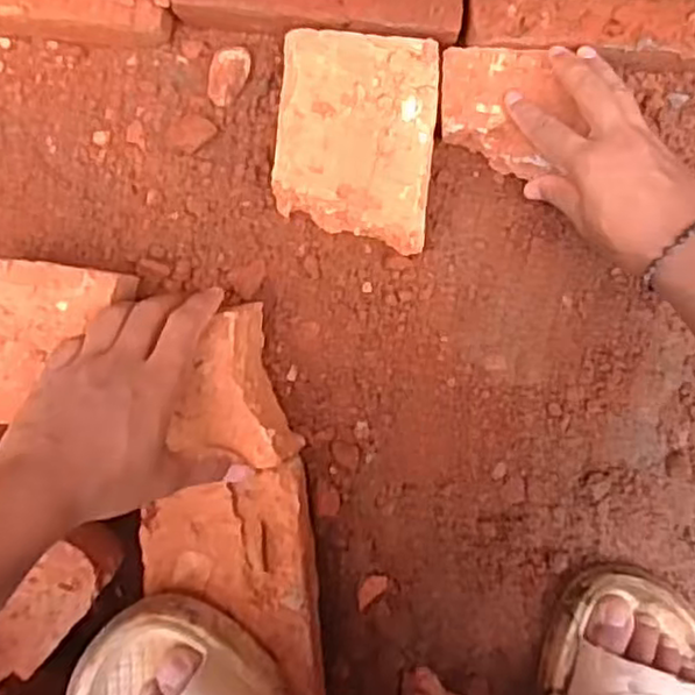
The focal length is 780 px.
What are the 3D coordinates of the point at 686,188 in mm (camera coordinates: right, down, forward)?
(206, -96, 442)

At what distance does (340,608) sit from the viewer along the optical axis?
0.582 m

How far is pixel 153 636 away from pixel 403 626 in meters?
0.176

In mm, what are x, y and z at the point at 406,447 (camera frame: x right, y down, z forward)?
(46, 70, 577)

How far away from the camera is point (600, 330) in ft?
1.829

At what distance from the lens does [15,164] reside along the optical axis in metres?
0.586

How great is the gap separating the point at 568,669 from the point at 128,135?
1.599 ft

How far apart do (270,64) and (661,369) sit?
0.363 metres

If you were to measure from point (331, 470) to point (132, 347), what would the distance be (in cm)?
16.7

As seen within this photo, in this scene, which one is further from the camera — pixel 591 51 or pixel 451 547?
pixel 451 547

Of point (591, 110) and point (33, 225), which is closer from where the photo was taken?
point (591, 110)

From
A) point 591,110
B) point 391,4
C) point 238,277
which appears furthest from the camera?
point 238,277

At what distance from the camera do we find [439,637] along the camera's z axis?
0.589 metres

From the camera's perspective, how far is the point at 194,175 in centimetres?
56.5

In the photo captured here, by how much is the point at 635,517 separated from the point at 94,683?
37.0cm

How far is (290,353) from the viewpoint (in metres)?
0.571

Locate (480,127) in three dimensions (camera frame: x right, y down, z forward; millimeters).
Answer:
(92, -151, 509)

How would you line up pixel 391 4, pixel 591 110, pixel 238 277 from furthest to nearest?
pixel 238 277 → pixel 391 4 → pixel 591 110

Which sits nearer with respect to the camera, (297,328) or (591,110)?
(591,110)

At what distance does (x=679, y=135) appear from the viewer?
1.784 feet

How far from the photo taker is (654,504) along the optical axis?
571 mm

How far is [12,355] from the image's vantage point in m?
0.529

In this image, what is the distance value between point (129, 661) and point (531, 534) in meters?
0.275
